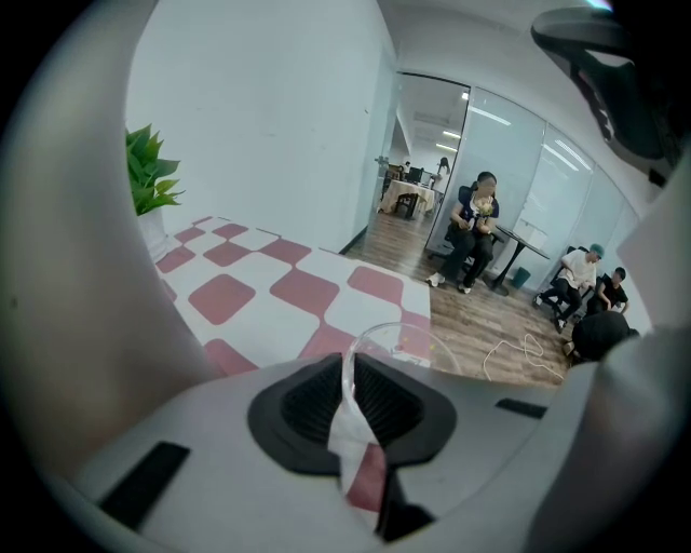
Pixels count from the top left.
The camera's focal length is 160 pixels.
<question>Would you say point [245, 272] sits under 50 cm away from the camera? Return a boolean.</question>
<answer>true</answer>
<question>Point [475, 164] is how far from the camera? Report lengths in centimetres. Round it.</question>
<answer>The scene depth at point [475, 164] is 141 cm.</answer>
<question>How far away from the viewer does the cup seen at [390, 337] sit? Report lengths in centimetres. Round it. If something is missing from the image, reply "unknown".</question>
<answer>The cup seen at [390, 337] sits 13 cm from the camera.</answer>
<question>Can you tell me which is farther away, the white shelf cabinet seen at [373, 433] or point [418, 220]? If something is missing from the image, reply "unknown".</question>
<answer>unknown</answer>
